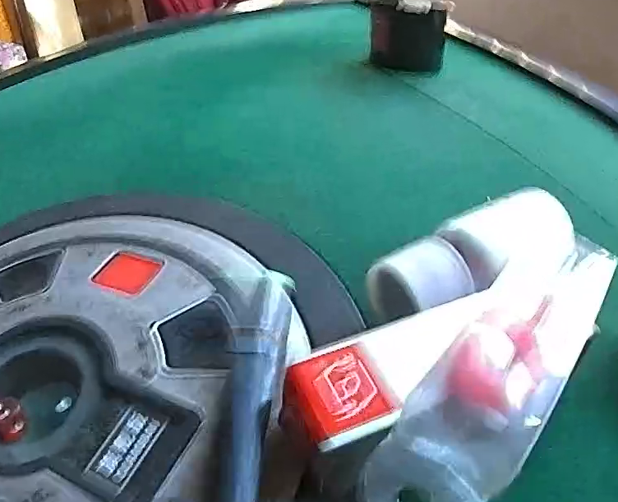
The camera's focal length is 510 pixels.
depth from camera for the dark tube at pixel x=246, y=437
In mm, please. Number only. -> 120
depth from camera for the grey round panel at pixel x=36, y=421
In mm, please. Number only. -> 137
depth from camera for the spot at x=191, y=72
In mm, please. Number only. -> 366
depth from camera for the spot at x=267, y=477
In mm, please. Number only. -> 118
